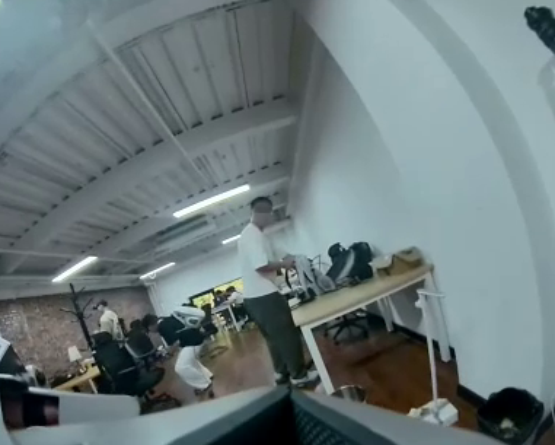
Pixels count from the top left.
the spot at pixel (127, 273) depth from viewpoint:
4.93 m
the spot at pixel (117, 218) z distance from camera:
3.72 m
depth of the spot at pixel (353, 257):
2.03 m
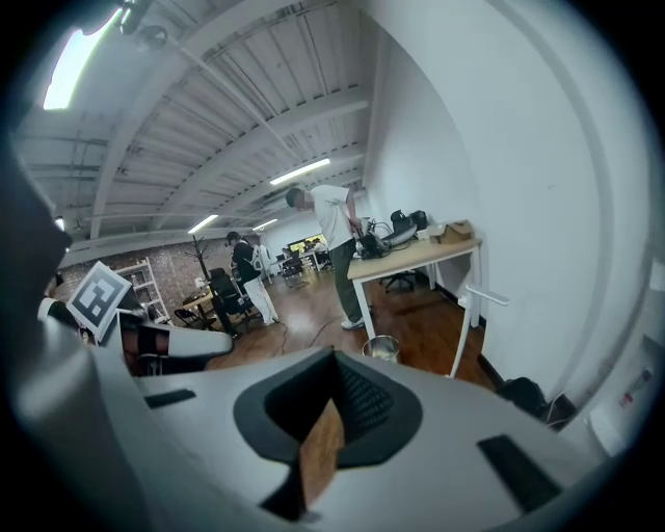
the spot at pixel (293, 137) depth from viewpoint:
2.42 m
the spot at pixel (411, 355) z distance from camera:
1.06 m
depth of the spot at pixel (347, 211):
1.51 m
